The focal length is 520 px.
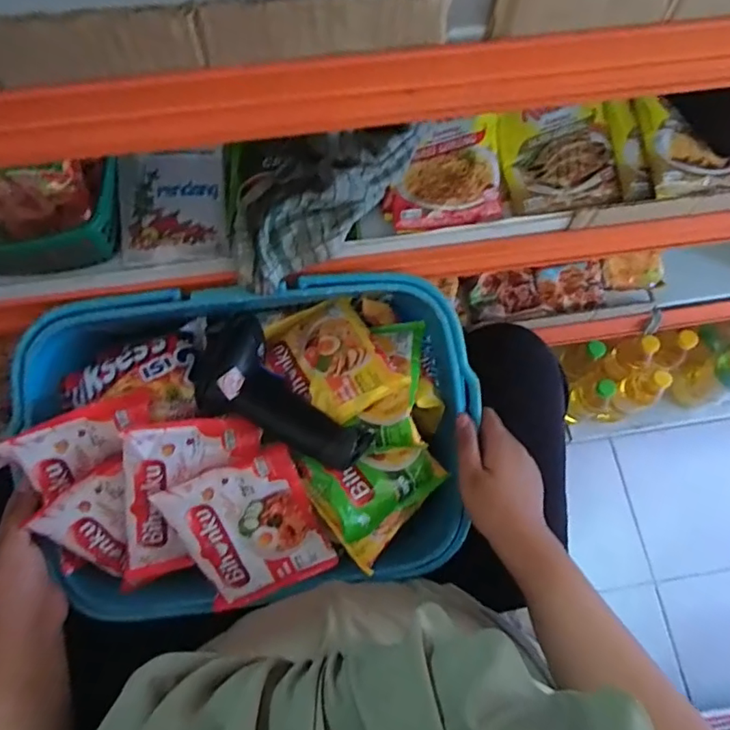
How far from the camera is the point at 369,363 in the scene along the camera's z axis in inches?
18.04

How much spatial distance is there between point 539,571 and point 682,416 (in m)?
0.85

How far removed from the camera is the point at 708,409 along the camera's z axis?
3.469ft

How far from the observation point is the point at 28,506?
0.43m

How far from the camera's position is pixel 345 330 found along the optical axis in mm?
491

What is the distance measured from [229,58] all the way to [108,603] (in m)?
0.45

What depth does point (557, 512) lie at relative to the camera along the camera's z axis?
57.2 cm

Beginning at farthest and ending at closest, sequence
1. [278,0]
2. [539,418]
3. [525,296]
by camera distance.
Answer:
1. [525,296]
2. [539,418]
3. [278,0]

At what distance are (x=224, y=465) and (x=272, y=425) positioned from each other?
50 mm

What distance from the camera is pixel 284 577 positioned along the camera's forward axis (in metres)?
0.47

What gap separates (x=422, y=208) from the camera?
455 millimetres

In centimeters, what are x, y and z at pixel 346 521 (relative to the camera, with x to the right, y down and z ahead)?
(-1.5, 13.2, 44.4)

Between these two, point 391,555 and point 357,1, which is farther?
point 391,555

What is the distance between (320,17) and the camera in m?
0.25

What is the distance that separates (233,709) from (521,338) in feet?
1.57

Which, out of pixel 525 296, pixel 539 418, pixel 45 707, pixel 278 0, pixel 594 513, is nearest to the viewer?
pixel 278 0

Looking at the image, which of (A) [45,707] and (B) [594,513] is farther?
(B) [594,513]

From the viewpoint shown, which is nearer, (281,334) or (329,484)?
(329,484)

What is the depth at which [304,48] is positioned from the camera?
25.9cm

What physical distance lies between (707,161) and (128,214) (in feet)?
1.67

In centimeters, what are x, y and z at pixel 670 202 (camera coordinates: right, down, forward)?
(26.4, -14.1, 45.4)

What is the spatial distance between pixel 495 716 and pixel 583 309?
574 mm

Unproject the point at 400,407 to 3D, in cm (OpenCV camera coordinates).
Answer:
(3.0, 3.7, 44.8)
